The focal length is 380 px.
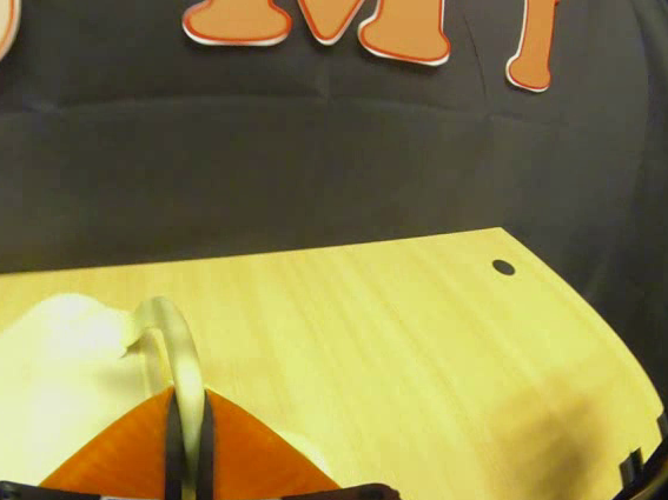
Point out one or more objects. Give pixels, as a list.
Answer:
- wooden table (381, 366)
- suitcase lid (26, 413)

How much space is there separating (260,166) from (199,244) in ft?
0.53

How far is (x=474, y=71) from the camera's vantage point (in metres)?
0.48

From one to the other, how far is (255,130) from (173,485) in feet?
1.47

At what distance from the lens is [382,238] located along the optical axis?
0.67 m

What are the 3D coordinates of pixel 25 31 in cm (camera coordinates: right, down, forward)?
(-29.2, -27.4, 23.1)

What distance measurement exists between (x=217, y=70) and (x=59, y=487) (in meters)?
0.44

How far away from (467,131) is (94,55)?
53.1 cm

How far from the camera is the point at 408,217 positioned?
0.65 m

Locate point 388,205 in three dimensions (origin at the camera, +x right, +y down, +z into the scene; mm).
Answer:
(92, -81, 616)

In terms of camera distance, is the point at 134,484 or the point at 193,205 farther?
the point at 193,205

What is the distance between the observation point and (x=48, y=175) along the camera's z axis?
1.171ft

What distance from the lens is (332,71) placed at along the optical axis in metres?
0.43

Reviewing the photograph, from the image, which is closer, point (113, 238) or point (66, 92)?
point (66, 92)

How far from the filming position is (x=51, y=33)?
0.25 metres

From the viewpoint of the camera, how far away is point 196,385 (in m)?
0.12

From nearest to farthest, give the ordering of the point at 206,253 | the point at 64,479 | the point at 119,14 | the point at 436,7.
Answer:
the point at 64,479, the point at 119,14, the point at 436,7, the point at 206,253

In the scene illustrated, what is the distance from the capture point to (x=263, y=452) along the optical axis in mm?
92
